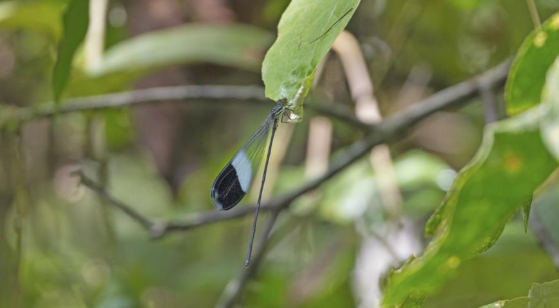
Question: Length of the damselfly at column 246, row 171 (longest side) in meters? Just the number.
Answer: 0.091

Question: Please tell me how long the green leaf at column 187, row 48 is. In meters, please. Just the number.
Answer: 0.146

Question: Jaw opening for the damselfly at column 246, row 171 in meters? Just the number.
Answer: 0.022

Question: The damselfly at column 246, row 171 and the dry stick at column 337, row 166: which of them is farther from the lens?
Answer: dry stick

